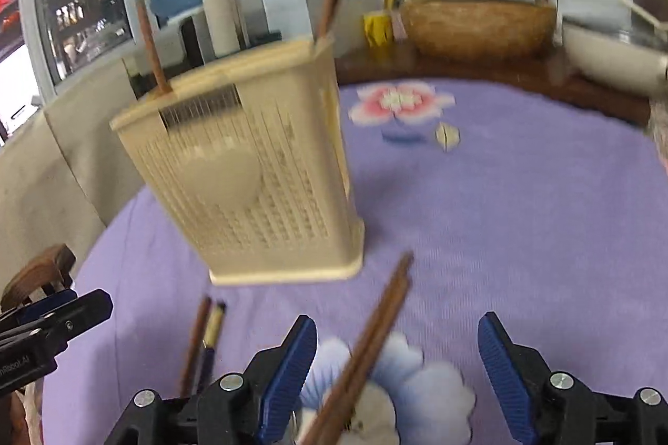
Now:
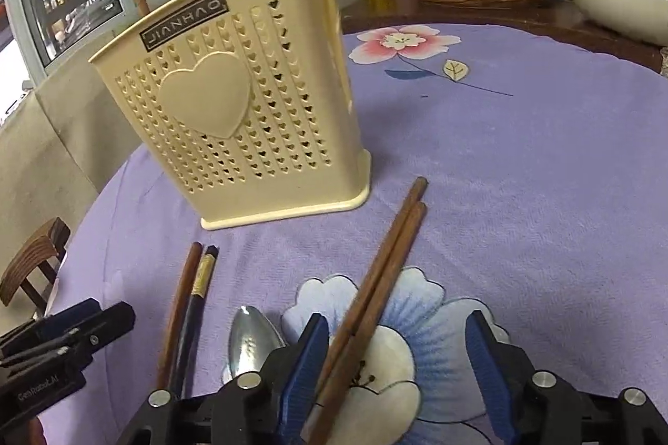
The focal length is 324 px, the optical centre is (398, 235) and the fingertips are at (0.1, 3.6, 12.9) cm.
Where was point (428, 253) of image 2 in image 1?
[411, 322]
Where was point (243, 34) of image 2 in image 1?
[254, 127]
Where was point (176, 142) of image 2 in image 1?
[191, 208]
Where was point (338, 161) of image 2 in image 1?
[335, 237]
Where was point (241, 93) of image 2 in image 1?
[250, 175]
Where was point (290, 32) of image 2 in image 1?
[295, 129]
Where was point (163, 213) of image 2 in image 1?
[173, 260]
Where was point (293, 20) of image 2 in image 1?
[298, 119]
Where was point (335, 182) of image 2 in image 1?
[333, 253]
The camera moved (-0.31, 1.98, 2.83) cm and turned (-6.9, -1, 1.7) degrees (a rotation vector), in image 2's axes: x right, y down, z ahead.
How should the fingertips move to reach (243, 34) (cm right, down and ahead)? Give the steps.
Match in image 1: (254, 127)
Lens distortion: too large to triangulate
Depth by eye ≈ 11.1 cm
Right of the camera ≈ -6.9 cm
Down from the camera ≈ -8.9 cm
From the fingertips = (right, down, depth) - fingertips = (-6.9, -8.9, 11.1) - (0.1, 3.6, 12.9) = (-7.0, -12.5, -1.8) cm
Between the fingers? no
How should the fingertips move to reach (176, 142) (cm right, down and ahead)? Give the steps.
Match in image 1: (191, 208)
Lens distortion: too large to triangulate
Depth by eye ≈ 15.2 cm
Right of the camera ≈ -13.0 cm
Down from the camera ≈ -5.5 cm
From the fingertips = (right, down, depth) - fingertips = (-13.0, -5.5, 15.2) - (0.1, 3.6, 12.9) = (-13.1, -9.1, 2.3) cm
Between the fingers? no
